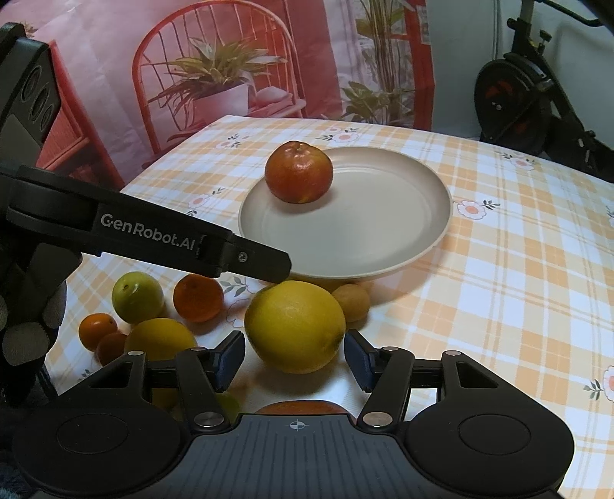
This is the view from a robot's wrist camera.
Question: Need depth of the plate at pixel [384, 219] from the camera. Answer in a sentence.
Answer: The plate at pixel [384, 219] appears at a camera distance of 0.251 metres.

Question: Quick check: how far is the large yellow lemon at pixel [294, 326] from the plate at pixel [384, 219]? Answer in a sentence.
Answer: The large yellow lemon at pixel [294, 326] and the plate at pixel [384, 219] are 0.166 metres apart.

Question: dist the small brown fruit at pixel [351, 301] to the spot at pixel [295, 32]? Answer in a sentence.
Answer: The distance separating the small brown fruit at pixel [351, 301] and the spot at pixel [295, 32] is roughly 0.720 metres.

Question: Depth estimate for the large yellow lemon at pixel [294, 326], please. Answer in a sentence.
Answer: The distance from the camera to the large yellow lemon at pixel [294, 326] is 0.125 metres.

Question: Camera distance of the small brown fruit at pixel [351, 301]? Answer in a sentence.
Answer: The small brown fruit at pixel [351, 301] has a depth from the camera of 0.180 metres.

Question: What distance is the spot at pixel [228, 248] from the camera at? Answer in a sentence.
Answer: The range from the camera to the spot at pixel [228, 248] is 0.112 metres.

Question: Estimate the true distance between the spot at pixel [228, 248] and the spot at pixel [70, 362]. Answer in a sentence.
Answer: Measured in 3D, the distance from the spot at pixel [228, 248] to the spot at pixel [70, 362] is 0.256 metres.

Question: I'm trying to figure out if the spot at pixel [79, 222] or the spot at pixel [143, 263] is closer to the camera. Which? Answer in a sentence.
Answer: Checking the spot at pixel [79, 222] against the spot at pixel [143, 263], the one with less depth is the spot at pixel [79, 222].

